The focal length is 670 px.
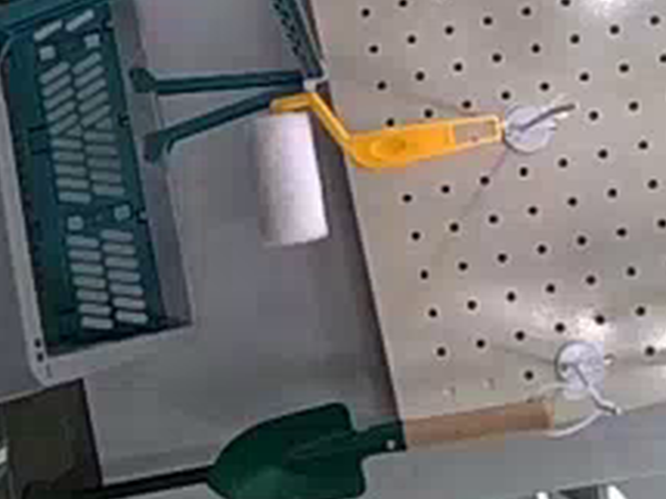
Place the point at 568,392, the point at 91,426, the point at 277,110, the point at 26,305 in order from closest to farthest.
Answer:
the point at 26,305 → the point at 277,110 → the point at 568,392 → the point at 91,426

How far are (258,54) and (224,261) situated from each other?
0.176 meters

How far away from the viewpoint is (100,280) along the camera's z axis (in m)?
0.431

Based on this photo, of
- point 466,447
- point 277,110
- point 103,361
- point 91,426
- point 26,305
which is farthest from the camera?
point 91,426

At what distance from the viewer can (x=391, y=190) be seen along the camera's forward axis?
503 millimetres

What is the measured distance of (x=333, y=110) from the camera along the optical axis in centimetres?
51.6

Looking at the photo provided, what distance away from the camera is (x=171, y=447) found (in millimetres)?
563

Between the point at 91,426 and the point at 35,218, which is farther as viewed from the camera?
the point at 91,426

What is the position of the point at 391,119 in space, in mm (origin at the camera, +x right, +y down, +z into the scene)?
(44, -99, 503)

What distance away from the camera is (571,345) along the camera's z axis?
488mm

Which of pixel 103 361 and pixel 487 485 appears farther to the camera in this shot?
pixel 487 485

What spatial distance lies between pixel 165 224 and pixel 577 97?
30.8 cm

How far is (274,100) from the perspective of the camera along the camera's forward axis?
1.376 ft

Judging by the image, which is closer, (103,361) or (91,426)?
(103,361)

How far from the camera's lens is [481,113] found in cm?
49.6

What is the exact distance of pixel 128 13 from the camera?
1.432 feet

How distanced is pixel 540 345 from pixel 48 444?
1.234ft

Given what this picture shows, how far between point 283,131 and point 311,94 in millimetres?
29

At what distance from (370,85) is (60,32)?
222mm

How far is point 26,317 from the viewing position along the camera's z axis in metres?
0.243

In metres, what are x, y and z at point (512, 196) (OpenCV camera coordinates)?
(0.132, -0.039, 0.493)

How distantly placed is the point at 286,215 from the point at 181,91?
0.110 m

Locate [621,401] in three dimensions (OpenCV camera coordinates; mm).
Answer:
(206, 109, 487)
